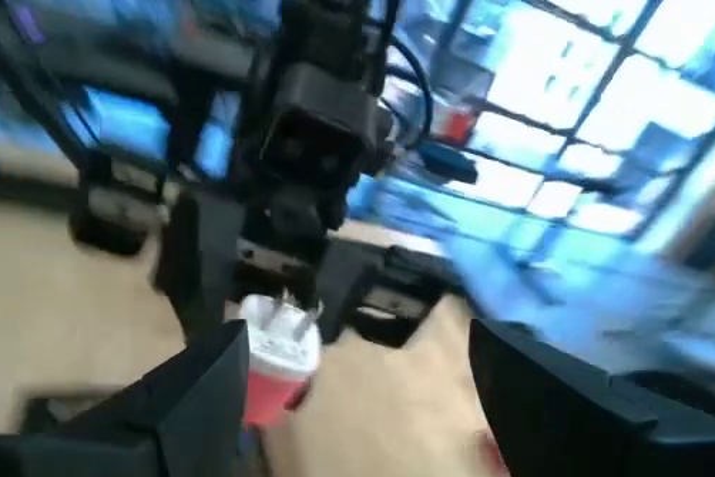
TCP to the held plug at (275, 355) along tool axis: 0.029 metres
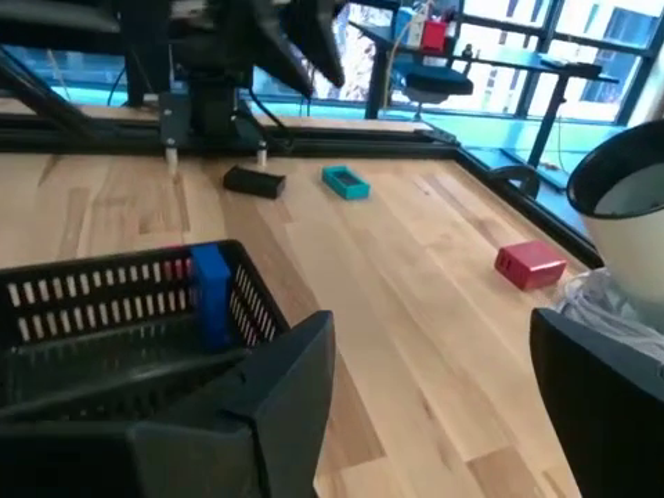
TCP to the trays at (86, 332) along tool axis: 0.153 metres
